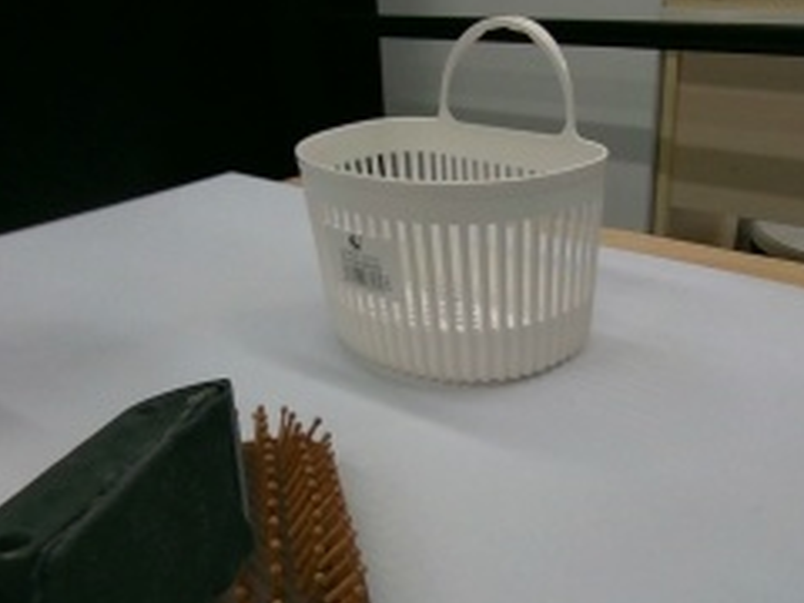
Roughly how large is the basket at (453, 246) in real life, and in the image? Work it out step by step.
True size ≈ 13.8 cm
Edge pixels: (316, 238), (605, 177)
Apparent size = √((605 − 316)² + (238 − 177)²) = 295 px
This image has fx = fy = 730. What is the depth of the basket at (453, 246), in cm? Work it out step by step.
Distance from the camera = focal length × true size ÷ apparent size = 730 × 13.8 ÷ 295 = 34.1 cm
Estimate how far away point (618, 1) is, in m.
1.42
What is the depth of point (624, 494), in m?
0.28
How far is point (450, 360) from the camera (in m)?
0.34
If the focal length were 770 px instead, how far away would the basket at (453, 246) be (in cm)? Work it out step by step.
Distance from the camera = focal length × true size ÷ apparent size = 770 × 13.8 ÷ 295 = 36.0 cm
